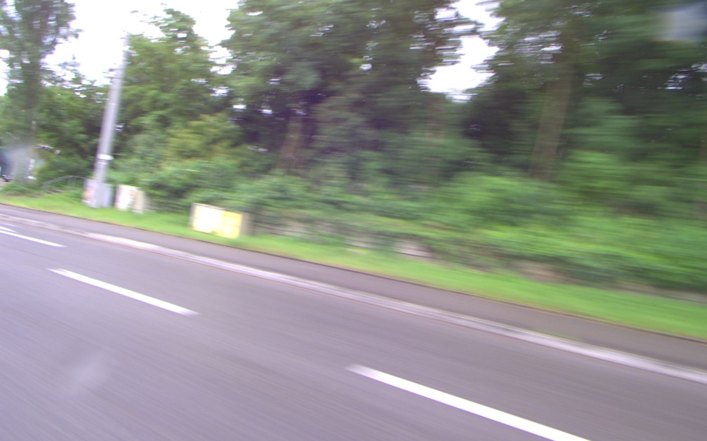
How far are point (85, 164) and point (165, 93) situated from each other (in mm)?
6792

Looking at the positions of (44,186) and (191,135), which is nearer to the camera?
(191,135)

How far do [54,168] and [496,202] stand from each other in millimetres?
27566

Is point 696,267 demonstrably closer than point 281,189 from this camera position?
Yes

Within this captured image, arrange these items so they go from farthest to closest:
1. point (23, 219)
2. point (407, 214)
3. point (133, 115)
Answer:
point (133, 115)
point (23, 219)
point (407, 214)

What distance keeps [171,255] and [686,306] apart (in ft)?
37.5

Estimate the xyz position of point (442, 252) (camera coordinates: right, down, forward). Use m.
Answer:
(2.43, 0.84, 12.16)

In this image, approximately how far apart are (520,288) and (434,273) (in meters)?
2.08

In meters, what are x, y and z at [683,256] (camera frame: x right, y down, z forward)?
(6.94, 0.73, 9.51)

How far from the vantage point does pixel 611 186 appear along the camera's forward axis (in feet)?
37.2

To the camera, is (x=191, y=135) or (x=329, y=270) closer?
(x=329, y=270)

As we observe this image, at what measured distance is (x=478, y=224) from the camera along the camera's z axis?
12.1 meters

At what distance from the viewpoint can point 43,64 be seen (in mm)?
25081

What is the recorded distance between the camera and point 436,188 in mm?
15269

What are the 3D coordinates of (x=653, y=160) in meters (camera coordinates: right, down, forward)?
(8.90, -1.70, 13.37)

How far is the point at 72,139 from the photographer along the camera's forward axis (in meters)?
27.9

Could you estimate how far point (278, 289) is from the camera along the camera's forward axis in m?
8.63

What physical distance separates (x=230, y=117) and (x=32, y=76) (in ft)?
37.6

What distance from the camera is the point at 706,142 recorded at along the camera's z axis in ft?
40.8

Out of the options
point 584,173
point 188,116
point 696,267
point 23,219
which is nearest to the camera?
point 696,267

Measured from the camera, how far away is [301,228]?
1492 cm

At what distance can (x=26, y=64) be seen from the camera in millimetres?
27045

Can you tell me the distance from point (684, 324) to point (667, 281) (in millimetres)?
1570
